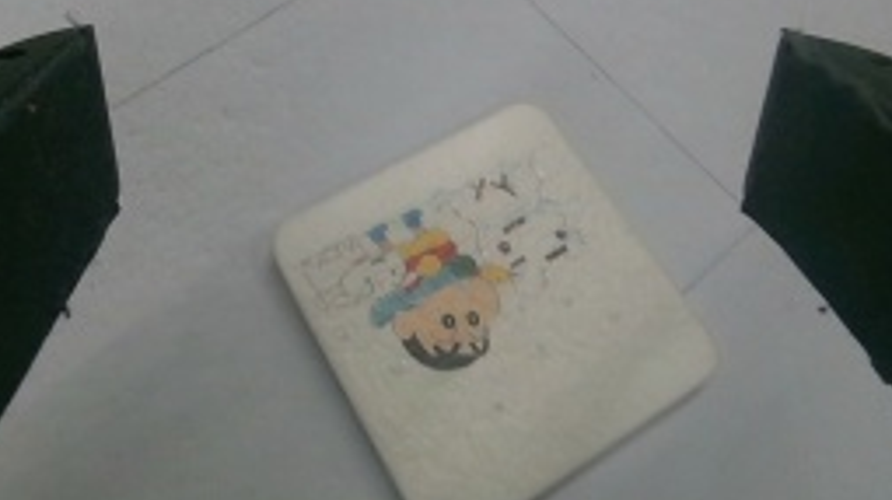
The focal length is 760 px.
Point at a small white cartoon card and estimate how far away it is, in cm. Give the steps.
Location: (512, 337)
Endpoints: (410, 157), (580, 463)
Size in pixels = √((580 - 410)² + (463 - 157)²) = 350 px
Actual size ≈ 5.9 cm
Depth = focal length · actual size / size in pixels = 760 · 5.9 / 350 = 12.8 cm
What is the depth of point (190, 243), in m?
0.138
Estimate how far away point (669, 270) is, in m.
0.139
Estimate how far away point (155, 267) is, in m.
0.135
